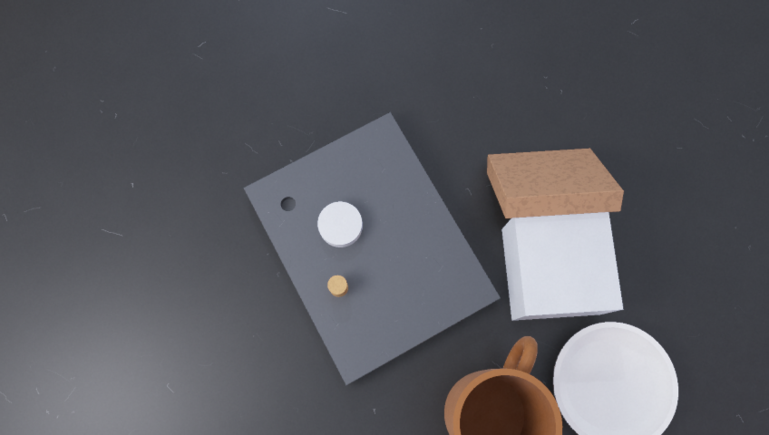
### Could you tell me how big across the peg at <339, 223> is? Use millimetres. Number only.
37

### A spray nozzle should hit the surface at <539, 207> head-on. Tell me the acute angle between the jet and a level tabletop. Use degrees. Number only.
46

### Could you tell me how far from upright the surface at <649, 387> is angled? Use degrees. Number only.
88

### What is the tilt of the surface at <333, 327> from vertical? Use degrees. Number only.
90

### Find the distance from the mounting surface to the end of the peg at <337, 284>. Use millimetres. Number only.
20

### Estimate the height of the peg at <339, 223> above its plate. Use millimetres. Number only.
12

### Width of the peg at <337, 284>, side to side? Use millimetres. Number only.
15

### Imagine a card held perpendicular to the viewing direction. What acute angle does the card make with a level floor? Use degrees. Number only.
13

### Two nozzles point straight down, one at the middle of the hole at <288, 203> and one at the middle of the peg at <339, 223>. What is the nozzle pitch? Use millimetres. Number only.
49

